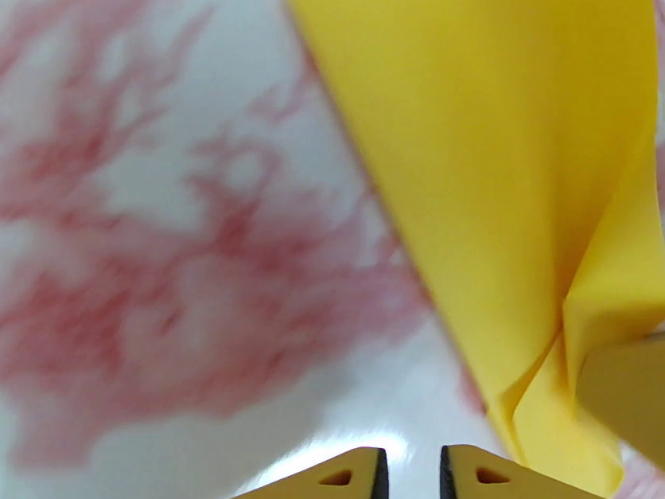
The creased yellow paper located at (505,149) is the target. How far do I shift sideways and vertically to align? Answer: 28 mm to the right, 39 mm up.
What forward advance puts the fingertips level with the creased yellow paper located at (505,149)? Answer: 48 mm.
